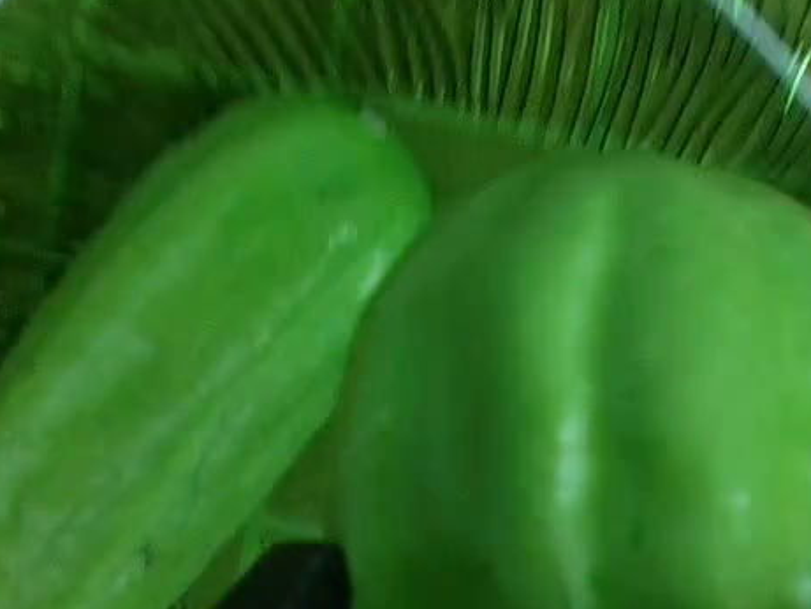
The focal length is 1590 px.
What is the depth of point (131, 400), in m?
0.25
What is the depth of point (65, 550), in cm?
25.0
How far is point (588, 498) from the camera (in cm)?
10.4
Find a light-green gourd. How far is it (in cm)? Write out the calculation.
Pixel: (160, 405)
Opposite edges: (34, 314), (269, 499)
Apparent size = √((269 - 34)² + (499 - 314)²) = 299 px
Physical size ≈ 4.9 cm
Depth = focal length × physical size / apparent size = 1590 × 4.9 / 299 = 26.1 cm
